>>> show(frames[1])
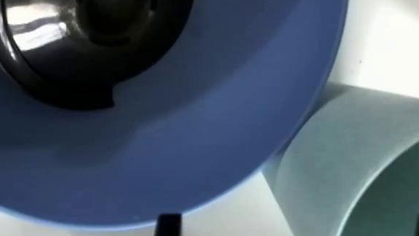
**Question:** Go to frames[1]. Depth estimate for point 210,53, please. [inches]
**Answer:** 10.2

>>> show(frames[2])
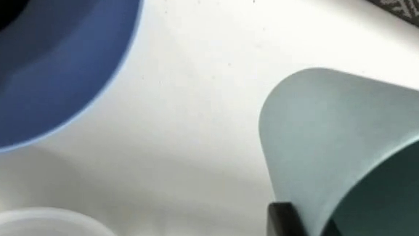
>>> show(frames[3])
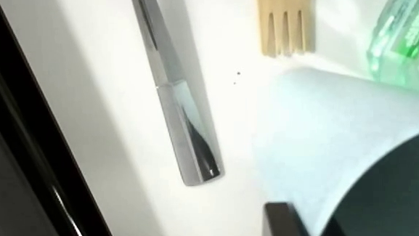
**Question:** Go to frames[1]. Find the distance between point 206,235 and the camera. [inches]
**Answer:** 11.7

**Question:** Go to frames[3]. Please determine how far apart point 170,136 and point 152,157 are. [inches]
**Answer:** 0.6

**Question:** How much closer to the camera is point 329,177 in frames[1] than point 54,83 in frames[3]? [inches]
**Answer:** 1.9

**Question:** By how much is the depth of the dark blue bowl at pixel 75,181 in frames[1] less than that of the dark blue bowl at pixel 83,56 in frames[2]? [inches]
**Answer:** 2.9

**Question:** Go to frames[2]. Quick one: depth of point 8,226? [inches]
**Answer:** 12.6

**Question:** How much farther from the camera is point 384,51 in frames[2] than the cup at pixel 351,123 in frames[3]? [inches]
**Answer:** 9.4

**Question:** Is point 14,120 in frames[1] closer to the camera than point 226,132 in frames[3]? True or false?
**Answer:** true

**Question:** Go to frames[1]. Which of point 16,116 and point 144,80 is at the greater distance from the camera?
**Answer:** point 144,80

